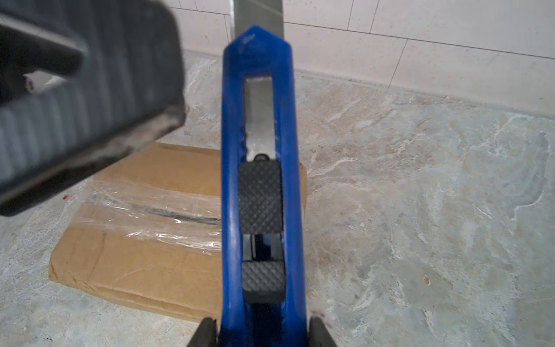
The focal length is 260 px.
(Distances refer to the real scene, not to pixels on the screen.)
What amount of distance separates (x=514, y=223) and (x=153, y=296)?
439 millimetres

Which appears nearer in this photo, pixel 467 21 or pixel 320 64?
pixel 467 21

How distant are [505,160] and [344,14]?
1.066 feet

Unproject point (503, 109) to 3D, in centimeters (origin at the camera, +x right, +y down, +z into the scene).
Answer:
(36.9, -9.7, 47.0)

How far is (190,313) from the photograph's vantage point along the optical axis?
16.6 cm

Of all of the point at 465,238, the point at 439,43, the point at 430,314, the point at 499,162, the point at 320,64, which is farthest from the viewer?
the point at 320,64

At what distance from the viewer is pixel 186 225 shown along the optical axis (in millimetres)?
196

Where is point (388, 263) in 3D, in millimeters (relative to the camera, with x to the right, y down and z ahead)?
(138, 108, 338)

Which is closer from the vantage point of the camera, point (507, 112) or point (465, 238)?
point (465, 238)

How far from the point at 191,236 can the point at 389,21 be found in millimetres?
443

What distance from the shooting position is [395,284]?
0.325 m

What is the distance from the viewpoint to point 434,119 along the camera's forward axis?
1.508ft

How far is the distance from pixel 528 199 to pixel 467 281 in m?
0.153

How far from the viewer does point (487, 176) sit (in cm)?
40.2

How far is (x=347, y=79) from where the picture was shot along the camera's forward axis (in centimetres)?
53.6

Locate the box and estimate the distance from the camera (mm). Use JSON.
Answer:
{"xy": [139, 260], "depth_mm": 185}

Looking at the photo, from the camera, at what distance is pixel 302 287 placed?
0.072 m

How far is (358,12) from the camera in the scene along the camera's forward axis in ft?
1.474
